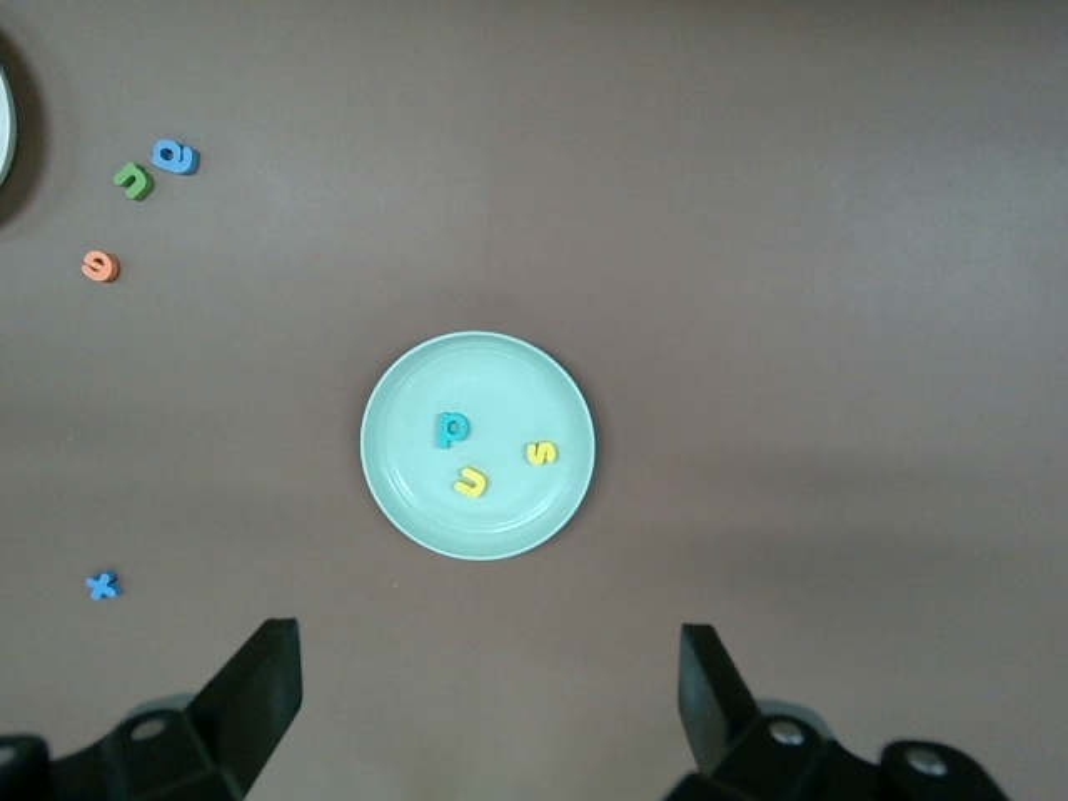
Tell me how wide the blue plate at pixel (518, 399) is. Answer in inches. Return JSON.
Answer:
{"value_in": 7.8}
Where along the depth axis is the blue plate at pixel (518, 399), counting from the camera? Answer in inches. Return JSON.
Answer:
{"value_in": 21.9}
